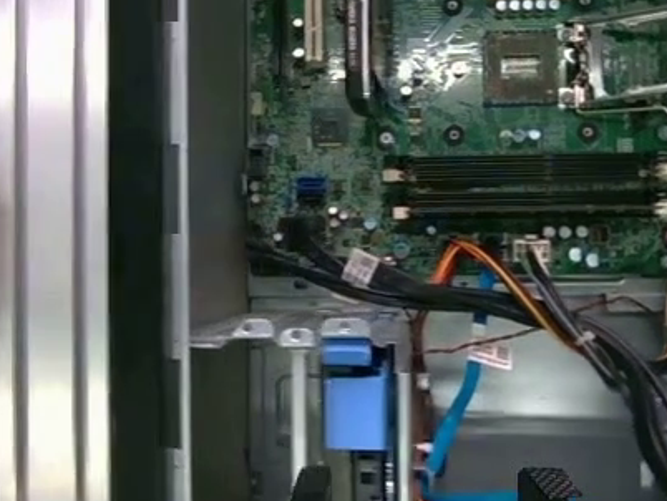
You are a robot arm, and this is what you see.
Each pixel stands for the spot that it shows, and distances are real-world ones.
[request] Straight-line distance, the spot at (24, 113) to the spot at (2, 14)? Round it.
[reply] I'd say 7 centimetres.
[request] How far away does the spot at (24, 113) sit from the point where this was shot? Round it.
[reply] Looks like 44 centimetres.
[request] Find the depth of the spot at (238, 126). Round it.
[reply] 38 centimetres from the camera.
